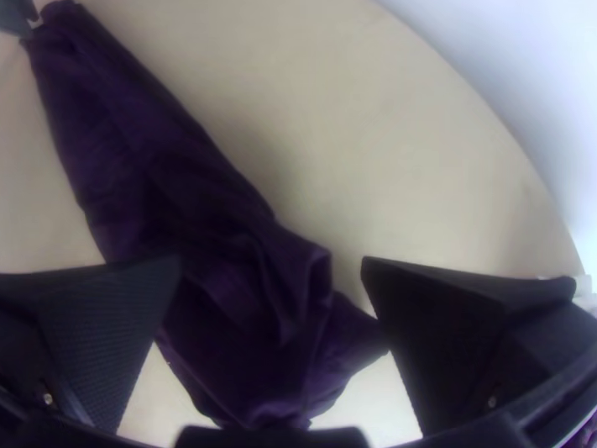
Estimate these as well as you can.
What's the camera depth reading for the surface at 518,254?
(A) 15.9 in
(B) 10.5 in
B
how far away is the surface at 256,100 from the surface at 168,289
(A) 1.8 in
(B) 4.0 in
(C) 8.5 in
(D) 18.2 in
C
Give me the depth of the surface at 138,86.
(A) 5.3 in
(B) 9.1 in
B
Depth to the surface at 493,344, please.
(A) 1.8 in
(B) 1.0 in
A
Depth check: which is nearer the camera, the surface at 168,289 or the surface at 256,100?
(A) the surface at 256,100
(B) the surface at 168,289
B
